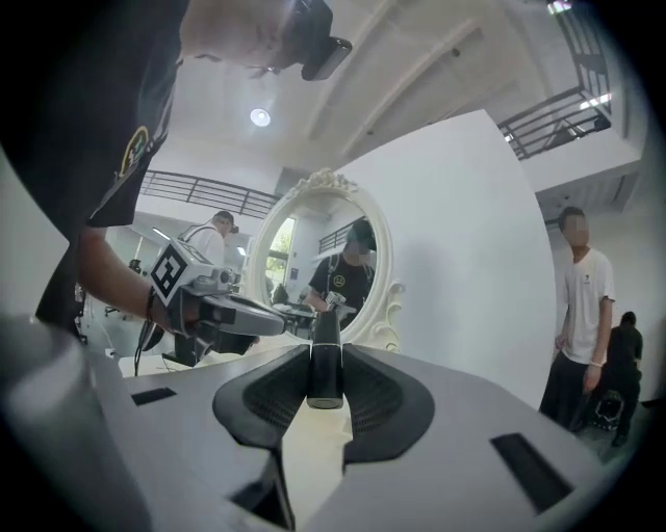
Prompt: Depth reading at the tube seen at column 325, row 364?
A. 2.5cm
B. 5.0cm
C. 9.8cm
Response: C.

Prompt: Not the pixel distance, the real one: how far is the tube seen at column 325, row 364 from the spot at column 333, row 205?
A. 59.2cm
B. 87.6cm
Response: A.

Prompt: What depth does the camera see the spot at column 333, row 205 at?
A. 60.3cm
B. 93.6cm
Response: A.

Prompt: Need to know if the spot at column 251, row 294 is further from the camera than the spot at column 372, row 368.
A. Yes
B. No
Response: A.

